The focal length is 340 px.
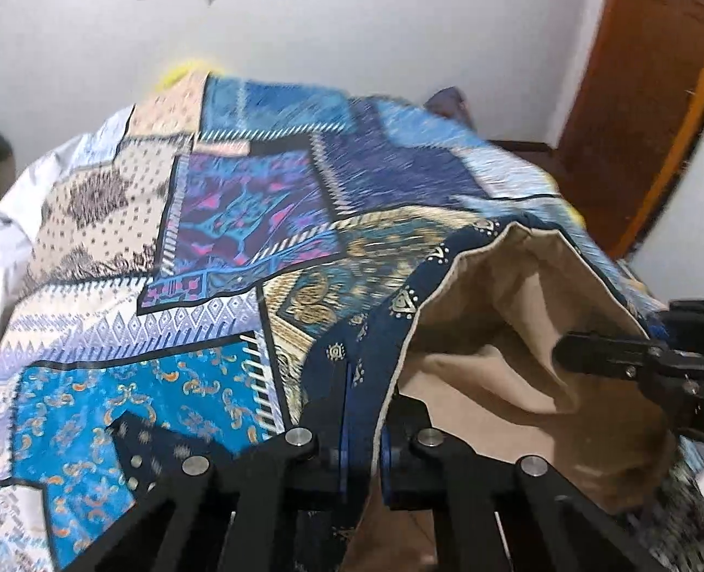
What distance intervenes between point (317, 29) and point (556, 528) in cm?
145.5

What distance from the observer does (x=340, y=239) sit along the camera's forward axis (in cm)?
29.5

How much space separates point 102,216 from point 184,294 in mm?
199

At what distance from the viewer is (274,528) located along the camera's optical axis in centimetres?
4.9

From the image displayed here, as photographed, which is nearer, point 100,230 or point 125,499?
point 125,499

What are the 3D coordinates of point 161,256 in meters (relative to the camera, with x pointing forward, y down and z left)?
(0.324, -0.032, 0.209)

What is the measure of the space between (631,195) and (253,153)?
1.940 m

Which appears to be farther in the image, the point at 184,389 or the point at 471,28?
the point at 471,28

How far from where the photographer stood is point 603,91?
4.369 feet

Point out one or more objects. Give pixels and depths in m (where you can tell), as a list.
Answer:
- wooden door (648, 74)
- large patchwork cloth (234, 221): 0.375 m
- tan underside (501, 330)

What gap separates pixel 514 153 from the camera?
1852 mm

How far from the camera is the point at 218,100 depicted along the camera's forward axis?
1.547 feet

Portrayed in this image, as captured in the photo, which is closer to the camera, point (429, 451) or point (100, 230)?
point (429, 451)

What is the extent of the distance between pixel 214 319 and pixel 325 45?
4.252 feet

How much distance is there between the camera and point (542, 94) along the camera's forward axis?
1.596 meters

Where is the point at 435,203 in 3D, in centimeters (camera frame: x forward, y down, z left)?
(34.6, -8.9, -9.0)

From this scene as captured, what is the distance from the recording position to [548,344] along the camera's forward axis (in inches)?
5.71

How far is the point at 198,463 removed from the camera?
2.57 inches
